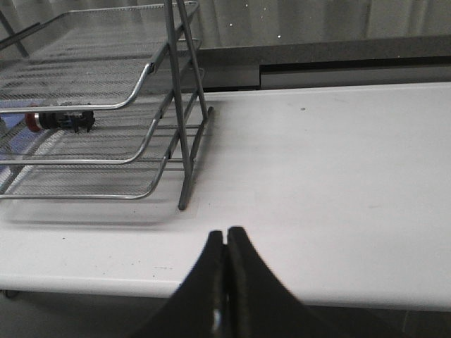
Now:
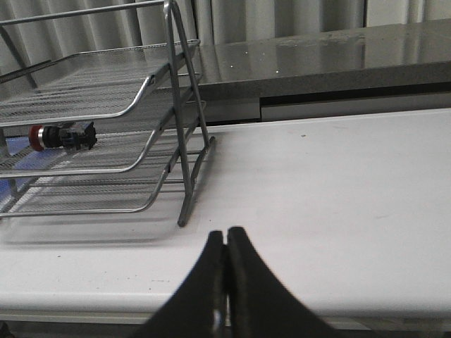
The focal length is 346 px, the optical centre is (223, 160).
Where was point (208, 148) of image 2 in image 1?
[206, 121]
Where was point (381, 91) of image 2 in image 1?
[385, 62]
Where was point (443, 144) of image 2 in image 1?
[442, 125]
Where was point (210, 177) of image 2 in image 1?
[209, 155]
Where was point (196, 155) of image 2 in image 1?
[196, 130]
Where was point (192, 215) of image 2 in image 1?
[191, 198]
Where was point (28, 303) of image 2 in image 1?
[38, 286]
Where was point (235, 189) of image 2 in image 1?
[234, 169]
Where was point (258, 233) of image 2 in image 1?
[256, 220]
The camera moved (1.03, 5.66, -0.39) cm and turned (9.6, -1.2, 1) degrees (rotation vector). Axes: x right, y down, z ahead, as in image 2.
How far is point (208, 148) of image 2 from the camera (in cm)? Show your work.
Match in image 1: (206, 121)
Lens distortion: small
Corrected for the turn = (206, 121) rotated by (-9.6, 1.2, -1) degrees = (213, 179)
Disparity in y = 179 − 148 = 31 px
Pixels from centre = 179 − 160 = 19 px
Depth = (focal length × move down − pixels from centre × move ahead) ÷ disparity = (346 × 5.66 − 19 × (-0.39)) ÷ 31 = (1958.36 − (-7.41)) ÷ 31 = 1965.77 ÷ 31 = 63.4 cm
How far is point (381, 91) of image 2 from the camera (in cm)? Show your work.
Match in image 1: (385, 62)
Lens distortion: small
Corrected for the turn = (385, 62) rotated by (-9.6, 1.2, -1) degrees = (387, 119)
Disparity in y = 119 − 91 = 28 px
Pixels from centre = 119 − 160 = -41 px
Depth = (focal length × move down − pixels from centre × move ahead) ÷ disparity = (346 × 5.66 − (-41) × (-0.39)) ÷ 28 = (1958.36 − 15.99) ÷ 28 = 1942.37 ÷ 28 = 69.4 cm
